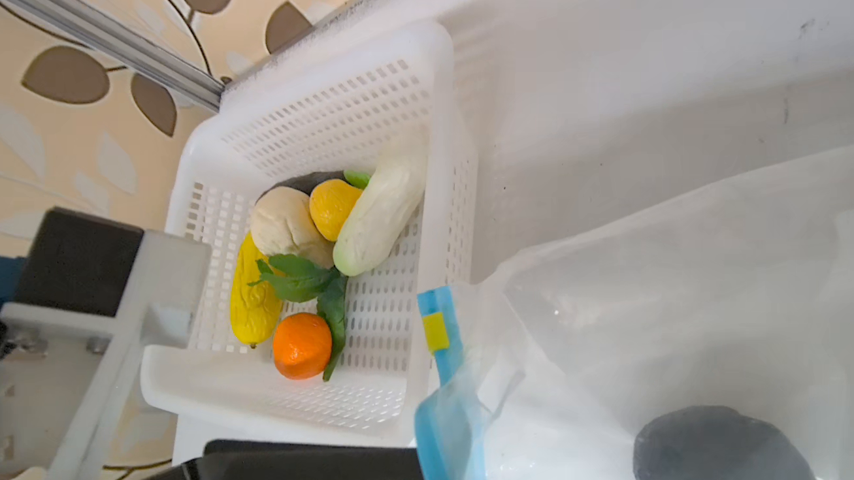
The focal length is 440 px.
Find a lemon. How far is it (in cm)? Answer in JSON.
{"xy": [334, 200], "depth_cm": 40.1}
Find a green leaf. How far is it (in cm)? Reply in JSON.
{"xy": [334, 294], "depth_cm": 40.9}
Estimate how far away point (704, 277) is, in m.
0.260
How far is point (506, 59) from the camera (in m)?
0.377
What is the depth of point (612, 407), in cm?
27.7
